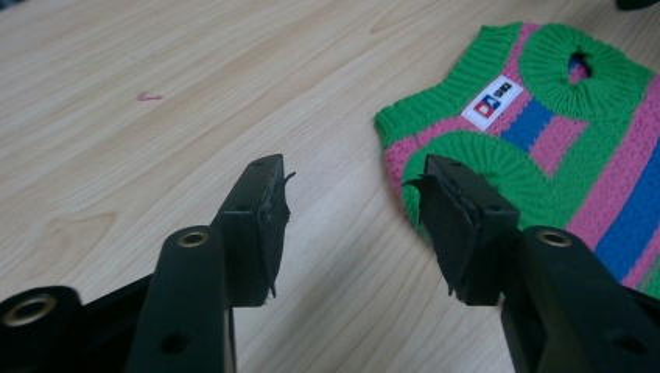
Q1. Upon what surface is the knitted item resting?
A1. The knitted item is resting on a pale surface with a wood-grain pattern.

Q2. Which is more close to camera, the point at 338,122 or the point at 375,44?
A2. The point at 338,122.

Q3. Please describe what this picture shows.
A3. The open black jaws of a gripper are positioned above a pale wood-grain surface, near a green, pink and blue striped knitted item bearing a small label.

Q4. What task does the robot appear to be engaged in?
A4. Handling a knitted item

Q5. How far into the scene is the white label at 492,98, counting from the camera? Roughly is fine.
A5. Around 17 cm.

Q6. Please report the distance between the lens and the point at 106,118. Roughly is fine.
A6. Around 17 cm.

